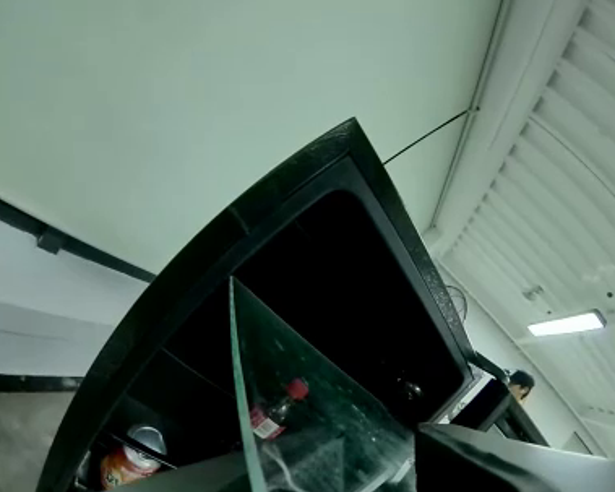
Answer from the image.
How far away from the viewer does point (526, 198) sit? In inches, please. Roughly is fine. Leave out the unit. 62
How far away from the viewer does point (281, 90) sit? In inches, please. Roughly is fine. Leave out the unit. 29
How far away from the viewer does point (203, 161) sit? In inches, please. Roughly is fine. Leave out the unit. 31
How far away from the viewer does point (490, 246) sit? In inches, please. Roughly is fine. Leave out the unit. 91
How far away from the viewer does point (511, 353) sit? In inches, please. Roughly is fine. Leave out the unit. 98
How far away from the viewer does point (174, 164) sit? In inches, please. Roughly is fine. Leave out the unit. 29
